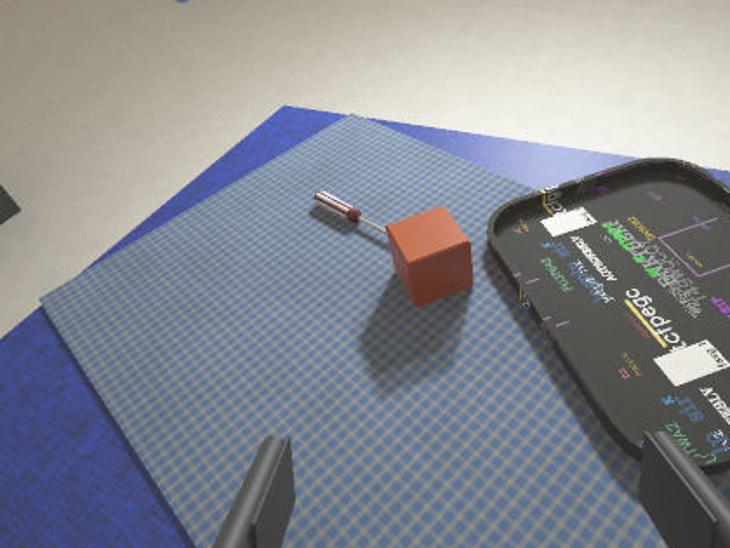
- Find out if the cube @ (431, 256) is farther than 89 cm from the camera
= no
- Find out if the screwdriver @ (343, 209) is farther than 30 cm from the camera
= yes
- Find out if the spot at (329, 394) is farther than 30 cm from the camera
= yes
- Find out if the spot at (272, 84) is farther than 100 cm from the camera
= yes
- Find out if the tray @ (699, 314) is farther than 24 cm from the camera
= yes
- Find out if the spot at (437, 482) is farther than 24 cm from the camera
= yes
